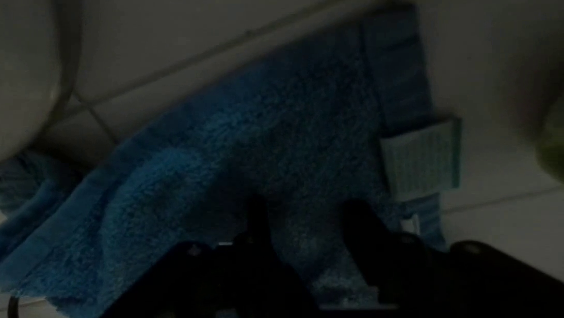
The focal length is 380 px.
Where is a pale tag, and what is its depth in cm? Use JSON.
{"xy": [421, 161], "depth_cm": 14.3}
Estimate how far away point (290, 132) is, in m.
0.139
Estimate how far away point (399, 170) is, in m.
0.145
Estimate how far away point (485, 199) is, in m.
0.167
